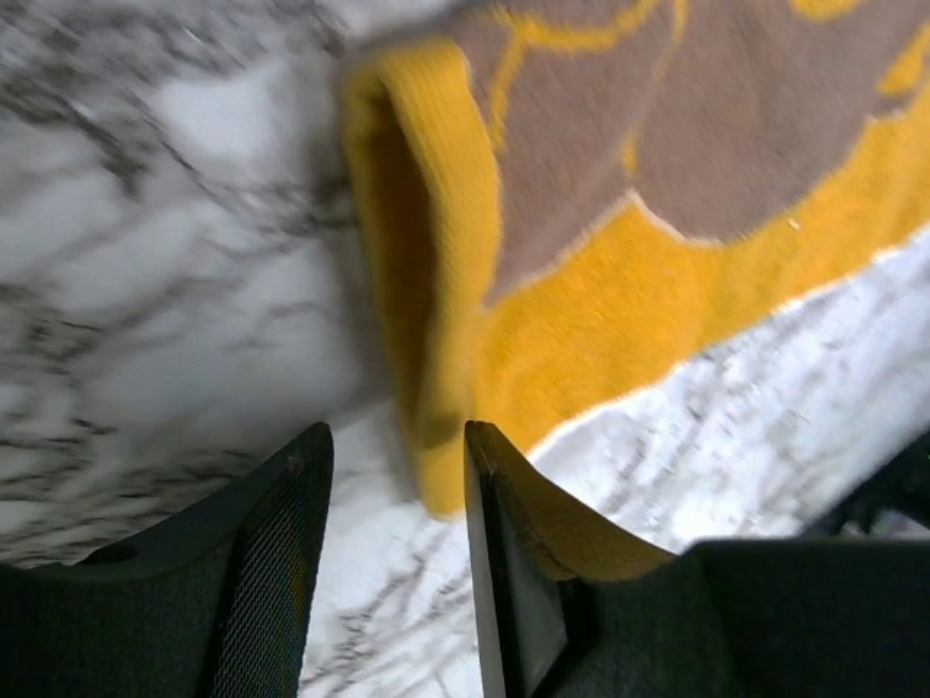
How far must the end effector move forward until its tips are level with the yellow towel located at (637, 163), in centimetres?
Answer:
Approx. 5.3 cm.
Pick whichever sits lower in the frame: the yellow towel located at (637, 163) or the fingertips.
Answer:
The fingertips.
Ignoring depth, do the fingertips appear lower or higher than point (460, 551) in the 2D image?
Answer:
Higher.
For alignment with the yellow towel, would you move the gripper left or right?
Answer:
Right.
